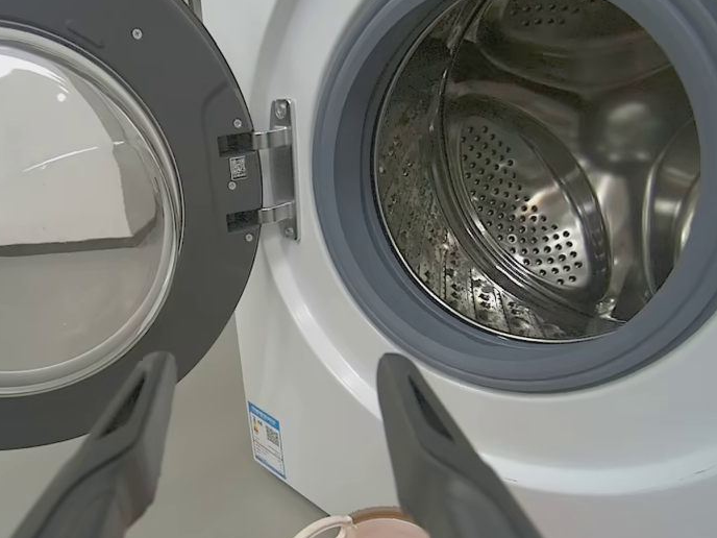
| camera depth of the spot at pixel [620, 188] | 0.669 m |
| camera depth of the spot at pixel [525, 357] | 0.423 m |
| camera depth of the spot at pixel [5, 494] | 0.633 m |
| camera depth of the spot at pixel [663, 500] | 0.365 m |
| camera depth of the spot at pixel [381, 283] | 0.505 m |
